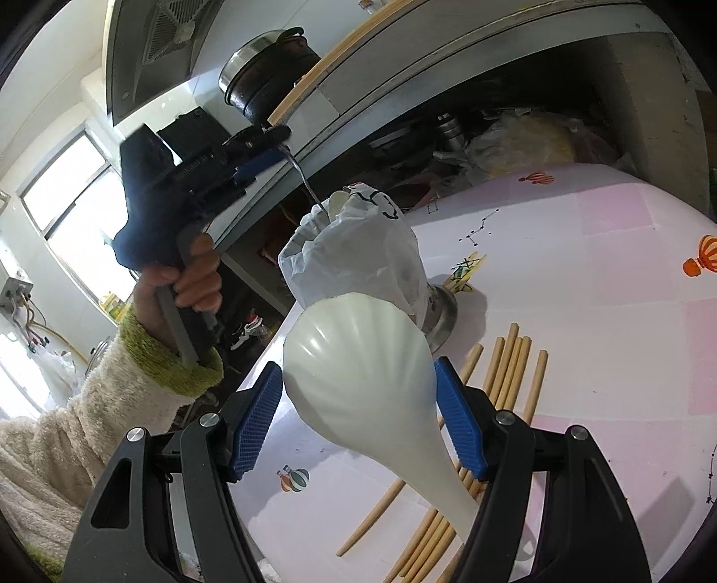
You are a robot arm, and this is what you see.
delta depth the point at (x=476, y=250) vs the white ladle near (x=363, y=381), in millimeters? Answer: ~222 mm
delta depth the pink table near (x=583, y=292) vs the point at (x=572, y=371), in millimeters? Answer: ~30 mm
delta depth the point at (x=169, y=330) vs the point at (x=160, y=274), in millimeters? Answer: ~30 mm
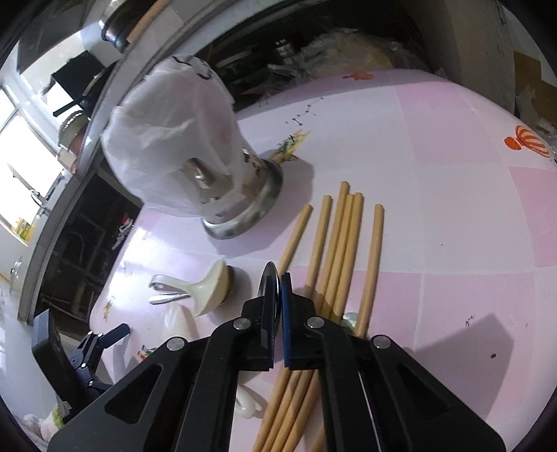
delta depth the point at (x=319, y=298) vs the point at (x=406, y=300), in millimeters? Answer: ~27 mm
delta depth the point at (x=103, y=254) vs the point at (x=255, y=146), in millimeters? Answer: ~881 mm
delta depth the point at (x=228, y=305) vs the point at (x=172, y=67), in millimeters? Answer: ~68 mm
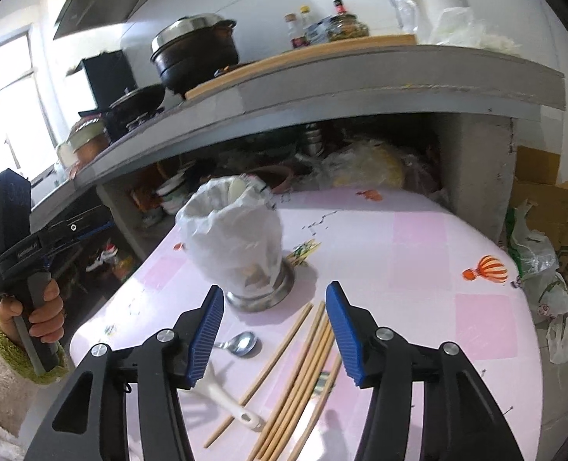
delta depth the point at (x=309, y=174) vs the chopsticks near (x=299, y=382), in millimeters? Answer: ~493 mm
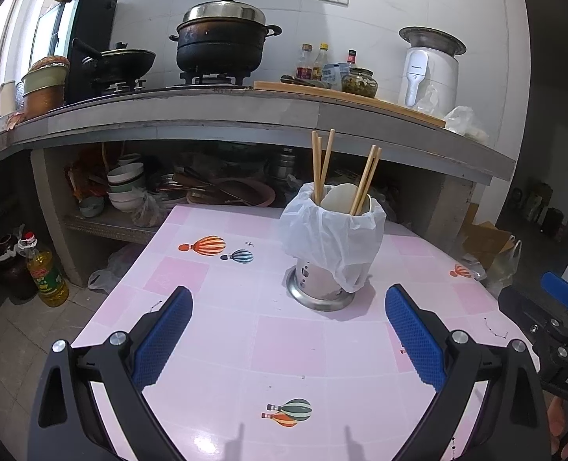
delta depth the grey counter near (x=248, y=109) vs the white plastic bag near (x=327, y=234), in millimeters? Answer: ~132 mm
